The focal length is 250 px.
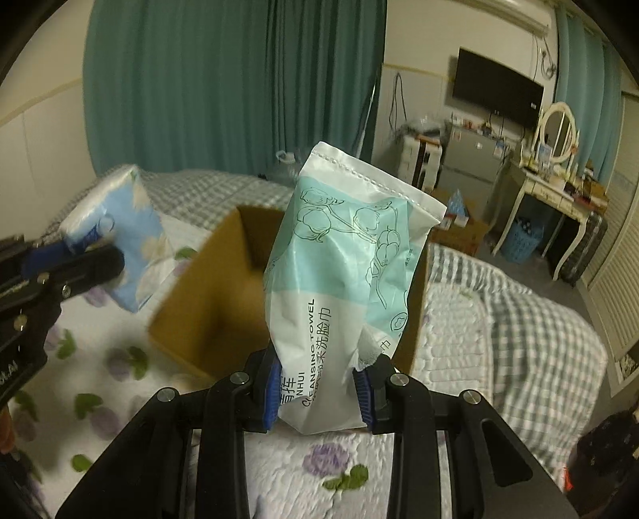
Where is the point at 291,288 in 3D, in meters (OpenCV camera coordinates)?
(-0.011, 0.009, 0.099)

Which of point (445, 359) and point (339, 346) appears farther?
point (445, 359)

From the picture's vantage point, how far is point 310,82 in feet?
5.351

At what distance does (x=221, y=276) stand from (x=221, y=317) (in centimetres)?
5.3

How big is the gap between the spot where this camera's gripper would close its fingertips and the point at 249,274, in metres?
0.232

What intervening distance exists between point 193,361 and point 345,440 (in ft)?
0.609

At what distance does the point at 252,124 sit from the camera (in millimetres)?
1666

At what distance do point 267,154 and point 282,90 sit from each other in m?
0.616

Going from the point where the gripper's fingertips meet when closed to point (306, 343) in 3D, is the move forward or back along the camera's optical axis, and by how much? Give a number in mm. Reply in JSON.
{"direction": "back", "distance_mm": 31}

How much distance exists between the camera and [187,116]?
1069mm

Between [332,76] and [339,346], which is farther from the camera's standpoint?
[332,76]

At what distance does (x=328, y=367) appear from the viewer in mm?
101

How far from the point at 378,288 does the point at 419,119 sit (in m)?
1.664

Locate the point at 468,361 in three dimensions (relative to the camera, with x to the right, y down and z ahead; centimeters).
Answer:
(16.4, 10.4, 22.1)

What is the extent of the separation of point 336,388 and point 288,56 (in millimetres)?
2289

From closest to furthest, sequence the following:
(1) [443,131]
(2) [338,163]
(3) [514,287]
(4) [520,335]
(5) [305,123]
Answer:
(2) [338,163] → (4) [520,335] → (3) [514,287] → (1) [443,131] → (5) [305,123]

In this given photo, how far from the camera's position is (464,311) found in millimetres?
274

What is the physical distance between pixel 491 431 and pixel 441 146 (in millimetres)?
1694

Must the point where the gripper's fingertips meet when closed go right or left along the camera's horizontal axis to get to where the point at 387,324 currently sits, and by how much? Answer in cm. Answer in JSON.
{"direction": "right", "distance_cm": 3.2}

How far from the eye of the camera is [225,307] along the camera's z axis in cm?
28.9

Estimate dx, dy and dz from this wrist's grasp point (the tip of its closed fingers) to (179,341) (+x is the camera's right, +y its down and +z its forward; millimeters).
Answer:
(-143, 38, 83)

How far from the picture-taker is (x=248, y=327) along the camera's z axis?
0.950 ft

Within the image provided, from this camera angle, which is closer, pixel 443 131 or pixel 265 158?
pixel 443 131

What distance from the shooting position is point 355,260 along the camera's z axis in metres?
0.101

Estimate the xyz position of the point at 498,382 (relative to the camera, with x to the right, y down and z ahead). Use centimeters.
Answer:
(18.8, 12.1, 18.7)

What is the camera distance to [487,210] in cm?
161.6

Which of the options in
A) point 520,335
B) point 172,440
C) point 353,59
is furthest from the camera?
point 353,59
